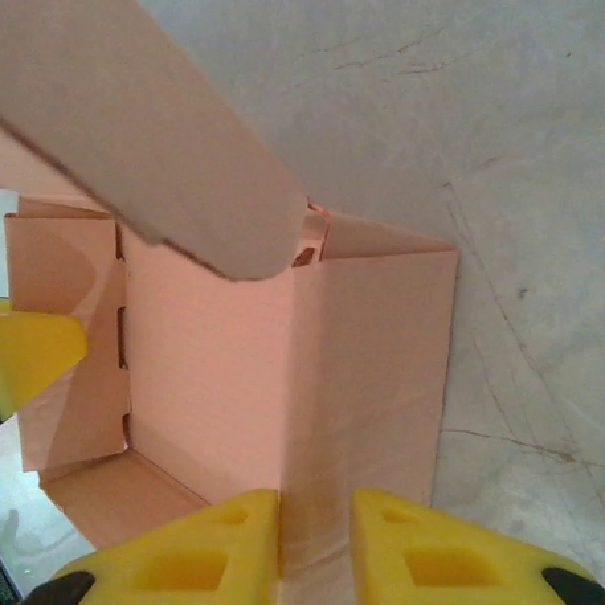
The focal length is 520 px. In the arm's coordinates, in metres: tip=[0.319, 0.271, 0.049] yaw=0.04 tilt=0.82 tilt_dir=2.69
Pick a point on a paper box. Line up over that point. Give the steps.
Paper box: pixel (293, 380)
Spot straight below the gripper: (325, 510)
Gap right in the picture ≈ -0.002 m
Gap up in the picture ≈ 0.025 m
Picture right, in the arm's axes = (cos(yaw), sin(yaw)) = (cos(0.04), sin(0.04)) = (0.999, 0.040)
Picture up, in the arm's axes = (-sin(yaw), cos(yaw)) = (-0.040, 0.999)
Move = gap right × picture right + gap up × picture up = -0.002 × (0.999, 0.040) + 0.025 × (-0.040, 0.999) = (-0.003, 0.025) m
New position = tip + move = (0.319, 0.271) + (-0.003, 0.025) = (0.316, 0.296) m
Distance to move = √((-0.003)² + 0.025²) = 0.025 m
Already lined up (within 0.02 m)? 0.025 ≥ 0.02, so no
